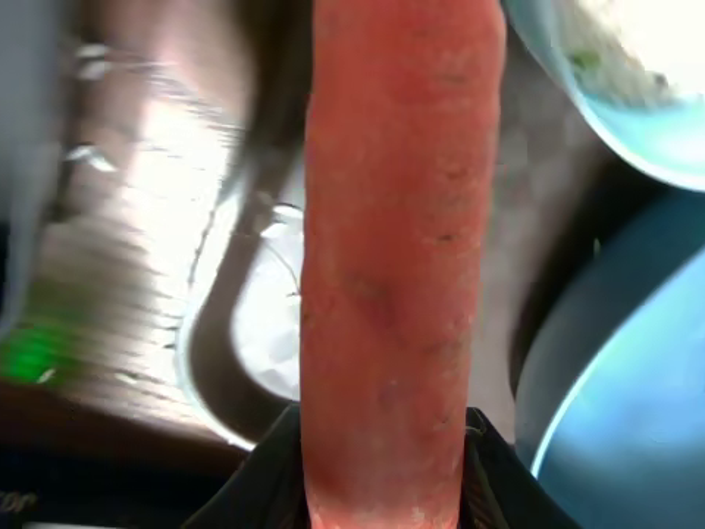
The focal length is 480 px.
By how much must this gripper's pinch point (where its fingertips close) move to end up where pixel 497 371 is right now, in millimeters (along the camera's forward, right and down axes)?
(87, 50, 8)

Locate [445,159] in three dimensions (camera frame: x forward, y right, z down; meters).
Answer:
(0.065, 0.013, -0.014)

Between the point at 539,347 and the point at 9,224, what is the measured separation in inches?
6.15

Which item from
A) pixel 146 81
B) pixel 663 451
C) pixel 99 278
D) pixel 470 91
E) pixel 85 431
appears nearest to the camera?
pixel 470 91

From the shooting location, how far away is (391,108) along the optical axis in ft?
0.21

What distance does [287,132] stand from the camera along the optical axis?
126 millimetres

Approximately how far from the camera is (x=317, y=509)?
0.247 ft

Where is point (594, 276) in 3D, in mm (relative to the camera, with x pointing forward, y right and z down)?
(141, 74, 4)

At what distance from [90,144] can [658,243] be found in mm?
149

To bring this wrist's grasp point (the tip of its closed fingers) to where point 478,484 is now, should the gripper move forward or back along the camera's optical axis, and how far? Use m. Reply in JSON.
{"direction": "back", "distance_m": 0.026}

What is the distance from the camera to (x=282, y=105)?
0.12 metres

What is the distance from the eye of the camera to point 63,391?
159 mm

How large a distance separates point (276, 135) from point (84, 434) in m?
0.12

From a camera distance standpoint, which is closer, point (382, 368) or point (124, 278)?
point (382, 368)

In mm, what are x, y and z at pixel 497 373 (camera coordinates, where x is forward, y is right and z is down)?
(183, 57, 43)

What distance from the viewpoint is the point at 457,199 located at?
6.7 cm

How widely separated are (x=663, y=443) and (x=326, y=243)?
22.8 cm

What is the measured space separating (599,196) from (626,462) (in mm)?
141

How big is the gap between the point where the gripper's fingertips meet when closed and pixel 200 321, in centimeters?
7.9

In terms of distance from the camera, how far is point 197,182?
0.425ft

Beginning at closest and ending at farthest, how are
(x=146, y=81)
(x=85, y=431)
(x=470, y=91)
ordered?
1. (x=470, y=91)
2. (x=146, y=81)
3. (x=85, y=431)

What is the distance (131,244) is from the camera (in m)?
0.14

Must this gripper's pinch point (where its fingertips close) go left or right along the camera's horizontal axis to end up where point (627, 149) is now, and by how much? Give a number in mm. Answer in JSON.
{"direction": "right", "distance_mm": 54}

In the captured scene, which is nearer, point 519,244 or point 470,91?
point 470,91

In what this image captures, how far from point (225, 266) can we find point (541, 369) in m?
0.10

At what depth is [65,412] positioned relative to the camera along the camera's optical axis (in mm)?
163

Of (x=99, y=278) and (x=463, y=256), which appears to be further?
(x=99, y=278)
